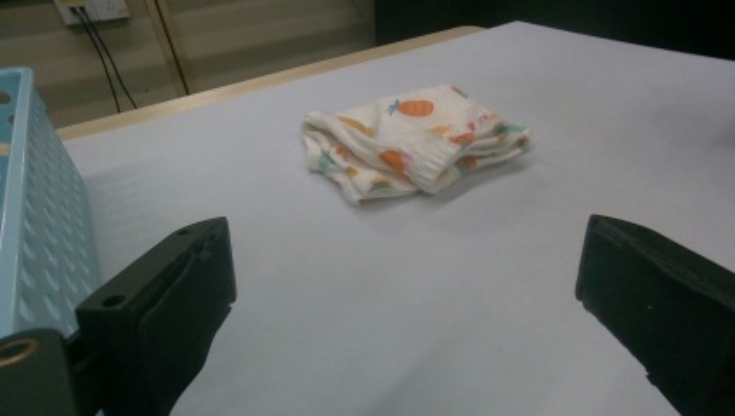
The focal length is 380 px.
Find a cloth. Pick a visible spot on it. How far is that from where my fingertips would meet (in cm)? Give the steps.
Where the fingertips would meet: pixel (400, 232), depth ~ 11.4 cm
Cloth: pixel (394, 148), depth ~ 24.9 cm
Ahead = object depth - fingertip depth = 24.9 - 11.4 = 13.5 cm
Right of the fingertips ~ 0.8 cm
Down from the fingertips ~ -4.7 cm
Straight-line distance = sqrt(ahead**2 + right**2 + down**2) = sqrt(13.5**2 + 0.8**2 + (-4.7)**2) = 14.3 cm
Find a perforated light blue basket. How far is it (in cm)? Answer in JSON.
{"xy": [49, 276], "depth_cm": 13.0}
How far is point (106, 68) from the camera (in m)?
1.177
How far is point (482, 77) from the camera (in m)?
0.426
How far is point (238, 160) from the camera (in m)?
0.302
